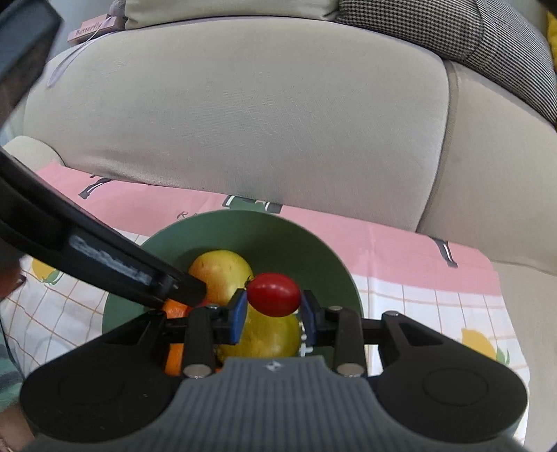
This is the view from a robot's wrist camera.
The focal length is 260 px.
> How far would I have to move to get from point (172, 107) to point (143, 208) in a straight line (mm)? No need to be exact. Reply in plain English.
They're about 159 millimeters apart.
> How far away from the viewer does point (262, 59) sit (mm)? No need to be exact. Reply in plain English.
I'd say 303 millimeters.
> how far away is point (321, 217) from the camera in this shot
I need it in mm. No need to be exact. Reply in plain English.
About 357 millimeters from the camera.
